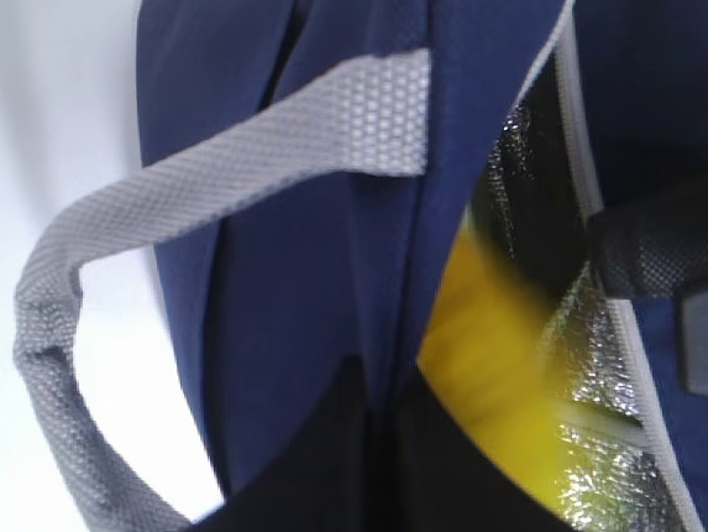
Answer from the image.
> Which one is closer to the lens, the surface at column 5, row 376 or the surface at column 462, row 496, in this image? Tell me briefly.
That would be the surface at column 462, row 496.
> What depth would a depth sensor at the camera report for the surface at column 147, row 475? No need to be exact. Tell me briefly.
Roughly 306 millimeters from the viewpoint.
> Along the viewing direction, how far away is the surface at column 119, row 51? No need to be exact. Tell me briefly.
The surface at column 119, row 51 sits about 286 millimeters away.
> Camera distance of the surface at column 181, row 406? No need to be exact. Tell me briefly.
It's roughly 307 millimeters from the lens.
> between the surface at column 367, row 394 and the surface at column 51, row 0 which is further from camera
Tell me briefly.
My answer is the surface at column 51, row 0.
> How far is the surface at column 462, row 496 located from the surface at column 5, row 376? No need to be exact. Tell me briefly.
approx 276 millimeters
